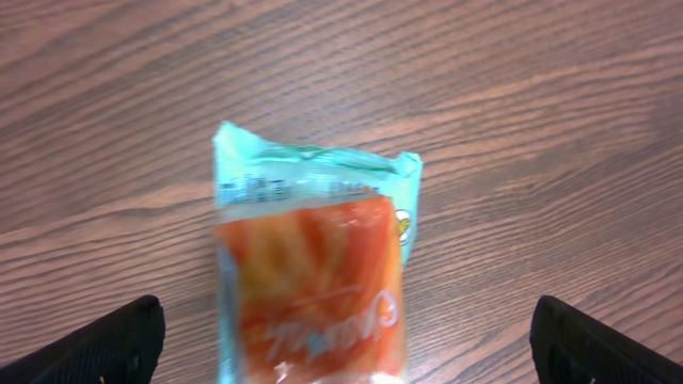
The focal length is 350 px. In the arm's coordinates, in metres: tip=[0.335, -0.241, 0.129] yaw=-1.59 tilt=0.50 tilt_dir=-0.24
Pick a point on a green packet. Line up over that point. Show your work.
Green packet: pixel (269, 171)
Going straight down, the gripper lands at: (316, 251)
Offset right in the image ≈ -0.022 m
Offset up in the image ≈ 0.042 m
Image right, in the arm's axes = (cos(yaw), sin(yaw)) = (cos(-1.59), sin(-1.59)) = (-0.019, -1.000)
Image up, in the arm's axes = (-sin(yaw), cos(yaw)) = (1.000, -0.019)
Move = offset right * image right + offset up * image up = -0.022 * (-0.019, -1.000) + 0.042 * (1.000, -0.019) = (0.042, 0.021) m
New position = tip + move = (0.335, -0.241) + (0.042, 0.021) = (0.377, -0.220) m
Distance to move = sqrt(0.042^2 + 0.021^2) = 0.047 m
Lined up already (within 0.02 m)? 0.047 >= 0.02, so no
